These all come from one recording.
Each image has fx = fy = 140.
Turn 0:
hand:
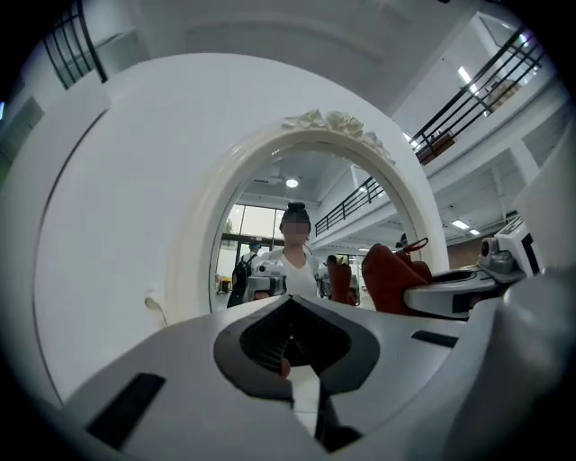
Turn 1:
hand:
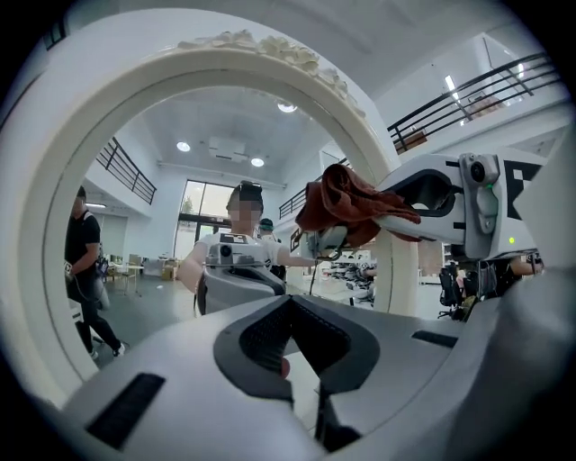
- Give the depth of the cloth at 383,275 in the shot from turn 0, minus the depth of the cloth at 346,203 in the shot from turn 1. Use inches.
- 0.8 in
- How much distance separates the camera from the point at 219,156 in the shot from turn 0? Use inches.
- roughly 7.4 in
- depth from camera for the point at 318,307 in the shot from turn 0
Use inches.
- roughly 3.3 in
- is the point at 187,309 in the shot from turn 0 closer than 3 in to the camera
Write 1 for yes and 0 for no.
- 0
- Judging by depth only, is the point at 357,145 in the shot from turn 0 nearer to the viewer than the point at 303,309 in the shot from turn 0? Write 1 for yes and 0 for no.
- 0
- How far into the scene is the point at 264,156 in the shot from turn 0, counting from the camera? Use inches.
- roughly 9.2 in
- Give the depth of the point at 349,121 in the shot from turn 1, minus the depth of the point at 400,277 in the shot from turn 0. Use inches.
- 2.2 in
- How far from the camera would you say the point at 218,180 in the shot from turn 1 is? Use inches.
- roughly 235.2 in
